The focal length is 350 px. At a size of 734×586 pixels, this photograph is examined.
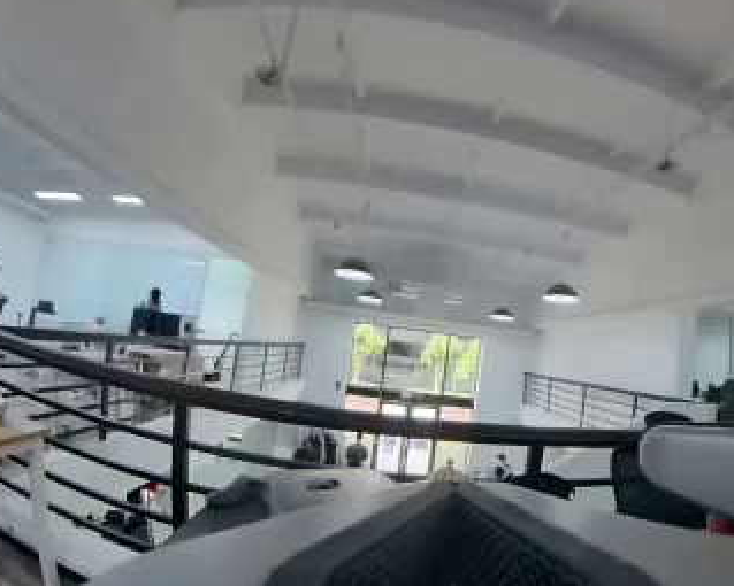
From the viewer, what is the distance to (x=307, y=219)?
631.4cm

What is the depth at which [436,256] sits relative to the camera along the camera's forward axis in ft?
22.54

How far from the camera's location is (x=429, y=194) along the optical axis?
4947 millimetres

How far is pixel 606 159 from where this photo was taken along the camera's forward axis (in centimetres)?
333.1

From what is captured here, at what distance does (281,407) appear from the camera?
1.28 metres

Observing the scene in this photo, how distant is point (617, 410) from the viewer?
14.396 feet

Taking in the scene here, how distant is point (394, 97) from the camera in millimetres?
3491

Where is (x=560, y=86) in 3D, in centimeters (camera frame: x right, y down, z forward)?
(169.2, -198.0, 263.6)

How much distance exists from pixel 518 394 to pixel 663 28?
662.6 cm

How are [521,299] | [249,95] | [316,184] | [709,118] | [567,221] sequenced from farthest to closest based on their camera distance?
[521,299] > [316,184] > [567,221] > [249,95] > [709,118]

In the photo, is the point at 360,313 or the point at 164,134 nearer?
the point at 164,134

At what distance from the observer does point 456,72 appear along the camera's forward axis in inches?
113.86

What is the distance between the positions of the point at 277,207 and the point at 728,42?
18.624 feet

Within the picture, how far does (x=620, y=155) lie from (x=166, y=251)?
6.67 metres

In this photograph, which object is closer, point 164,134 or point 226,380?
point 164,134

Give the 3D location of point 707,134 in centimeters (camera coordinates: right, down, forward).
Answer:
(330.5, -171.6, 228.5)

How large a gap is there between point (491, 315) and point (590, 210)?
119.32 inches

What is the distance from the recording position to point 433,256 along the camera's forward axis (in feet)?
22.56

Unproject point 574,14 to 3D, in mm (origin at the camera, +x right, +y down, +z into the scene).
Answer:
(1358, -2061, 1832)

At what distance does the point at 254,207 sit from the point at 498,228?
153.61 inches

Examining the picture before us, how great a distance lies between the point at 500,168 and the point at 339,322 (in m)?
4.44

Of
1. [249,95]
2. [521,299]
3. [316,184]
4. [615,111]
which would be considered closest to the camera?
[615,111]

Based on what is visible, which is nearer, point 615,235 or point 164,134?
point 164,134
